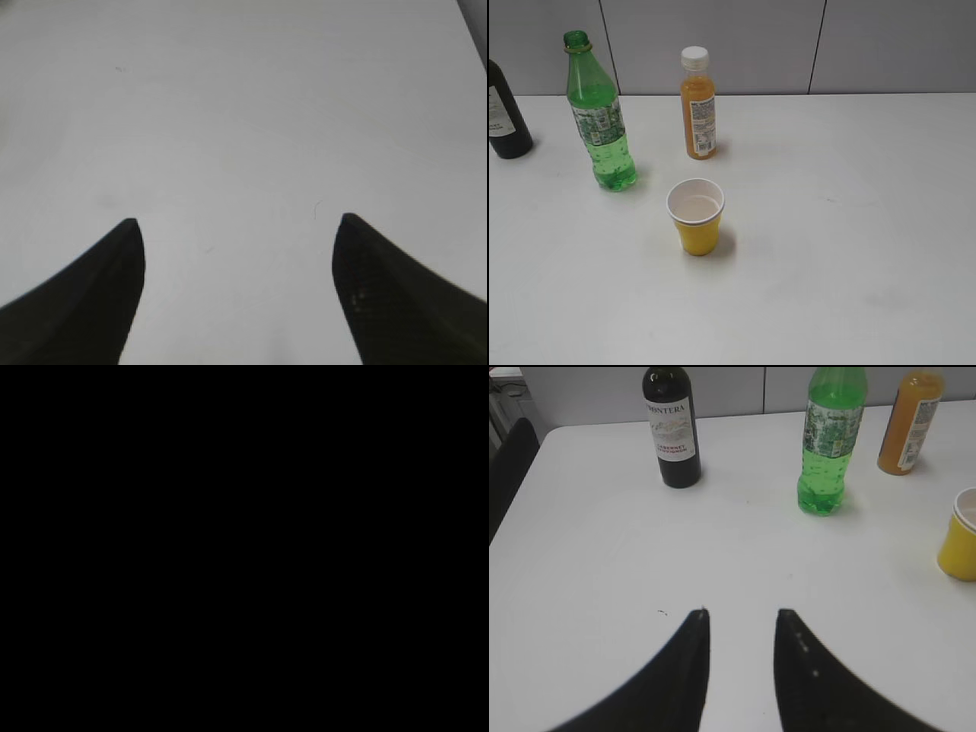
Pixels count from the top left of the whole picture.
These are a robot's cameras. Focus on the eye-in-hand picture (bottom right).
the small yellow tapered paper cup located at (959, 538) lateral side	Right
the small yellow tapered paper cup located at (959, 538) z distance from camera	39.7 cm
